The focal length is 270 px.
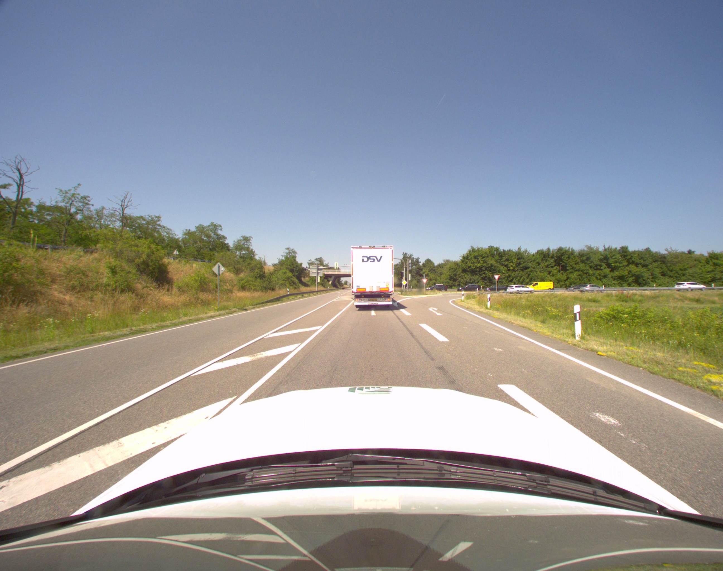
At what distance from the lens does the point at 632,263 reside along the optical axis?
63.9m

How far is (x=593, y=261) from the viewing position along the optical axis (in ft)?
201

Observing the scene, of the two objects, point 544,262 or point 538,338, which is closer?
point 538,338

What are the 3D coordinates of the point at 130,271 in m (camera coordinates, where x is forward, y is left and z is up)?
(16.74, 14.61, 0.74)

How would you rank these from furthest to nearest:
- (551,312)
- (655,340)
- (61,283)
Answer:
(61,283)
(551,312)
(655,340)

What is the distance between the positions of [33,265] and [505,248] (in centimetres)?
7074

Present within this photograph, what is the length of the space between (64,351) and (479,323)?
484 inches

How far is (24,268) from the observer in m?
11.9

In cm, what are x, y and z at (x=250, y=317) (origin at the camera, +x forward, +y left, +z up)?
(1329, 569, -163)

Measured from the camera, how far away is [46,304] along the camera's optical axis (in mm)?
11504

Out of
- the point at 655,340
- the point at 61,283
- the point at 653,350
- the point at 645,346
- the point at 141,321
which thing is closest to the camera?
the point at 653,350

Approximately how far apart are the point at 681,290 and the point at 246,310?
67986 millimetres

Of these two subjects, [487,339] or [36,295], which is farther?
[36,295]

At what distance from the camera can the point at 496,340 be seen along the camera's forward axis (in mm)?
7293

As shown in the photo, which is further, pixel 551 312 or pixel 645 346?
pixel 551 312

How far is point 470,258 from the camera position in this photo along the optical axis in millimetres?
64492

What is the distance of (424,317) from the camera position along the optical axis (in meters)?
12.6

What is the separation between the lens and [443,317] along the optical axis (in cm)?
1229

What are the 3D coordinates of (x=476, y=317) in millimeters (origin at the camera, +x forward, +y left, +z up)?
(12444, -5078, -1528)

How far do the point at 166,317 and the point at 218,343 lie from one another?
8693 mm

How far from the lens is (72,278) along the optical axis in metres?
14.2

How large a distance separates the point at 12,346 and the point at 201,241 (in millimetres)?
66719

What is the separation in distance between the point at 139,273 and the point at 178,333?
1461 centimetres
